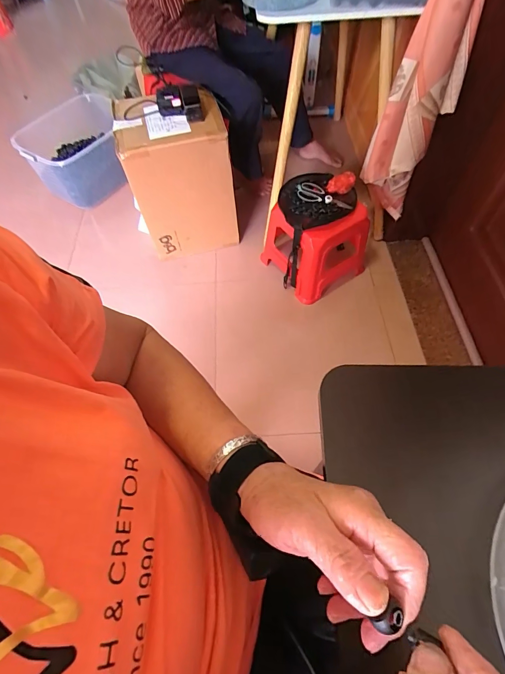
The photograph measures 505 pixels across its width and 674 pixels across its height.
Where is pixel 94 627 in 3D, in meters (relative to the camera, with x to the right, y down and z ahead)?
(-0.081, 0.149, 0.178)

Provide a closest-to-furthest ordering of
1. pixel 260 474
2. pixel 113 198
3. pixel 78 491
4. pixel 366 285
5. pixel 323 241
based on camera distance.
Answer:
pixel 78 491 < pixel 260 474 < pixel 323 241 < pixel 366 285 < pixel 113 198

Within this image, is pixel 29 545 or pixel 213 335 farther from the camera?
pixel 213 335

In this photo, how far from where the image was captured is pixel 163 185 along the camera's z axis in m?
1.206

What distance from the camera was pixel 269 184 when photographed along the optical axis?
1617 millimetres

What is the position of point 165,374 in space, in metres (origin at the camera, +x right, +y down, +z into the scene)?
(-0.082, 0.035, 0.326)

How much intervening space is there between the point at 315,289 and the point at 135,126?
0.823m

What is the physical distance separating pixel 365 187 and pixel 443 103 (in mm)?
446

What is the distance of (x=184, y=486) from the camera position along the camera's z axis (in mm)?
283

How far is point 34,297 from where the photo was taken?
20.9cm

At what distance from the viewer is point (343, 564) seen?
18.9 centimetres

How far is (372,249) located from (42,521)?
1453 millimetres

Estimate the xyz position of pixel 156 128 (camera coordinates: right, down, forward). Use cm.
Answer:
(-32.2, -69.7, 116.4)

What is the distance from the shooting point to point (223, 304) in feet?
4.637

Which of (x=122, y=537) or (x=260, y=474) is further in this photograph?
(x=260, y=474)

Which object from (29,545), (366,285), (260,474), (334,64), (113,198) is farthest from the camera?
(334,64)

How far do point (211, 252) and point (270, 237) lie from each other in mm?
248

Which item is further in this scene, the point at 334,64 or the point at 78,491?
the point at 334,64

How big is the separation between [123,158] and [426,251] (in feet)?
3.784

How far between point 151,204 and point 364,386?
1063 mm

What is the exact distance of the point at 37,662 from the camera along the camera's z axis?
15.4 centimetres

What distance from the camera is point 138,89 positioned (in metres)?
1.922

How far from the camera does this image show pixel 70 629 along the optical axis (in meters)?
0.170
